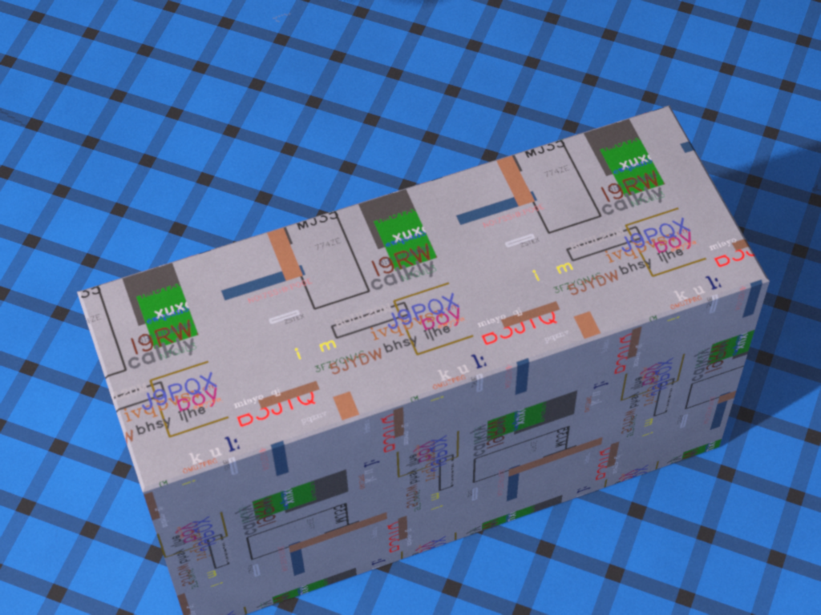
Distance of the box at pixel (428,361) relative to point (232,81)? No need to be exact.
The distance from point (232,81) to the box at pixel (428,361) is 20 cm.

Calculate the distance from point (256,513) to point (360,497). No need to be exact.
The Euclidean distance from point (256,513) to point (360,497) measures 3 cm.

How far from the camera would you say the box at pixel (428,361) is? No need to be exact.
In camera coordinates, the box at pixel (428,361) has a depth of 43 cm.

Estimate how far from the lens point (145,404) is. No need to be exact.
The scene depth at point (145,404) is 43 cm.

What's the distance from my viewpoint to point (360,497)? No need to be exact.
From the viewpoint of this photo, point (360,497) is 46 cm away.

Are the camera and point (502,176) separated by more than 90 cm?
Nope

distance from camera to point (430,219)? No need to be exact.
As far as I can tell, point (430,219) is 46 cm from the camera.

